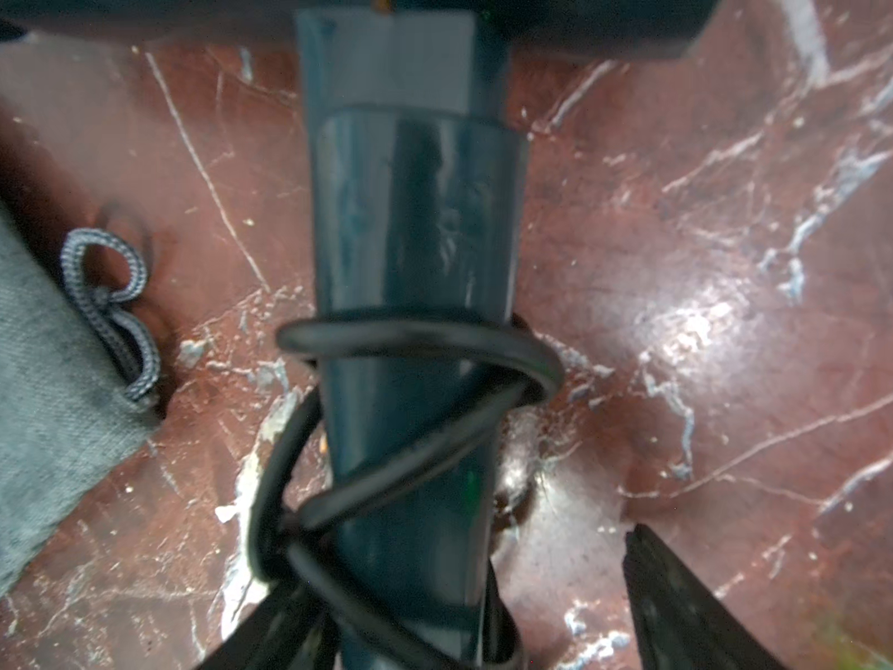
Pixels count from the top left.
Reading the picture as a north-up map, is the drawstring seen at (99, 303) further south than the grey cloth pouch seen at (50, 424)?
(a) yes (b) no
(b)

If a gradient fades the image to black at its top edge, which of the grey cloth pouch seen at (50, 424) or the drawstring seen at (99, 303) would be dimmed more?
(a) the drawstring (b) the grey cloth pouch
(a)

